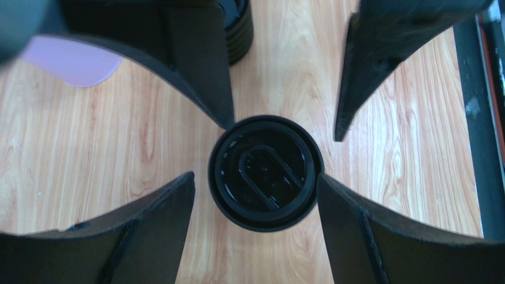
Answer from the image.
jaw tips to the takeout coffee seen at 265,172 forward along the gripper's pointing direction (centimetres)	2
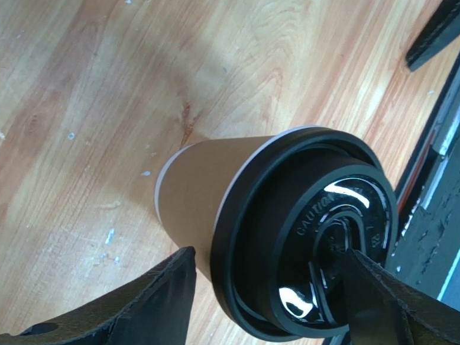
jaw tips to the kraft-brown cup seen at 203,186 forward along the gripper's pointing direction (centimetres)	3
